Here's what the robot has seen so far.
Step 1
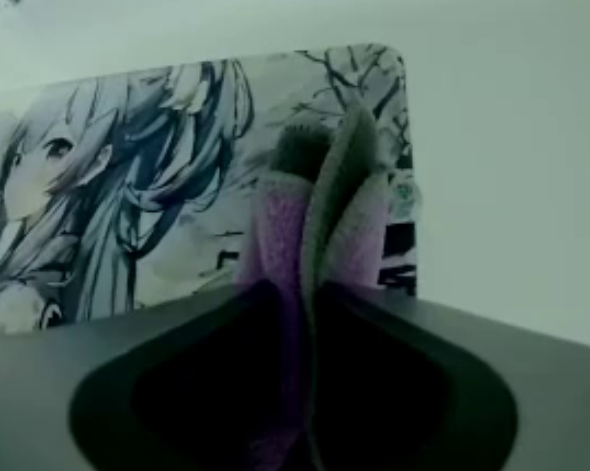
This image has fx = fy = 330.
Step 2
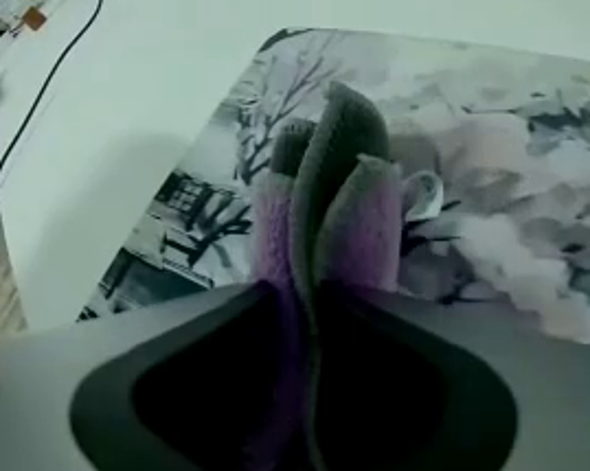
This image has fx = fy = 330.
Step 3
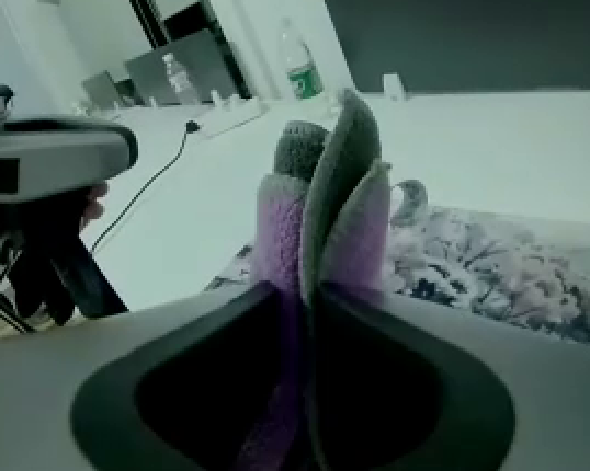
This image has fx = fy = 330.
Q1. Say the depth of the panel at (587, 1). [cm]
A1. 27.3

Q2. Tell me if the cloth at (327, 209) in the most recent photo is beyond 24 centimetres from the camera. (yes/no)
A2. no

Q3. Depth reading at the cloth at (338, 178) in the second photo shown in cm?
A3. 11.1

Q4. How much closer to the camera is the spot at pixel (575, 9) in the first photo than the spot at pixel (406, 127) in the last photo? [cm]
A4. 37.5

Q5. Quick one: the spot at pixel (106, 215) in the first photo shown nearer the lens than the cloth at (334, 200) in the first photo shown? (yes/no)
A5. no

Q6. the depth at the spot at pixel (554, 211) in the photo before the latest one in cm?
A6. 10.7

